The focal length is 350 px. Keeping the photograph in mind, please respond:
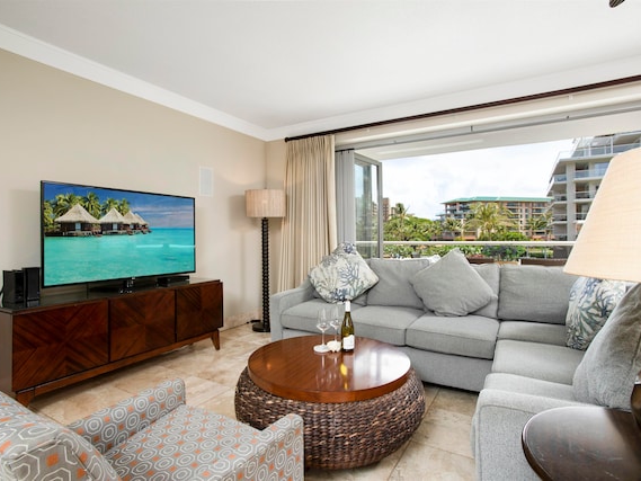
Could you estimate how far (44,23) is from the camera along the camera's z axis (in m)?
2.46

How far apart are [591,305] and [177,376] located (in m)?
2.95

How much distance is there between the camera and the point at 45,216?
2553 mm

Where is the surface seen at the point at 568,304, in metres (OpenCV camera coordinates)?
(1.78, 0.46, 2.51)

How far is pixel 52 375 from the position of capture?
2.36 m

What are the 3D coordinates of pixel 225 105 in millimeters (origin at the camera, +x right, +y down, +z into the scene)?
(-1068, -1529, 4020)

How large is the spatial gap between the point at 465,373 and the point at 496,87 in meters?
2.77

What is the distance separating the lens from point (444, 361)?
2509 millimetres

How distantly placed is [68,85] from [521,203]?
5.10 metres

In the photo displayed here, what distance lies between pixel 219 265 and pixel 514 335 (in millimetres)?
3159

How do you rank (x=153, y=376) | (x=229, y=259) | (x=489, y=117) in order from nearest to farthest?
(x=153, y=376) < (x=489, y=117) < (x=229, y=259)

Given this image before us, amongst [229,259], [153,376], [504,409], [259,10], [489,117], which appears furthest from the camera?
[229,259]

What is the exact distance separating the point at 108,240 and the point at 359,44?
8.38 ft

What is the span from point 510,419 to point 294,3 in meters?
2.52

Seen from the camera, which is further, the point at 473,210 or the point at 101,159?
the point at 473,210

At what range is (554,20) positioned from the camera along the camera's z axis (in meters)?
2.44

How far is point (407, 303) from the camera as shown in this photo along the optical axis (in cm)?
321

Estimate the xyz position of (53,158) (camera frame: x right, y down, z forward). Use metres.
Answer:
(-2.10, -0.65, 2.82)

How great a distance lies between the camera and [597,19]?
2417mm

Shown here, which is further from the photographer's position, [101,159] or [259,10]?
[101,159]

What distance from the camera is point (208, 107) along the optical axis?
4.07 meters

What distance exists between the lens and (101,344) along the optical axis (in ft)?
8.65

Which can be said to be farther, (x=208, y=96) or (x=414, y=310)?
(x=208, y=96)
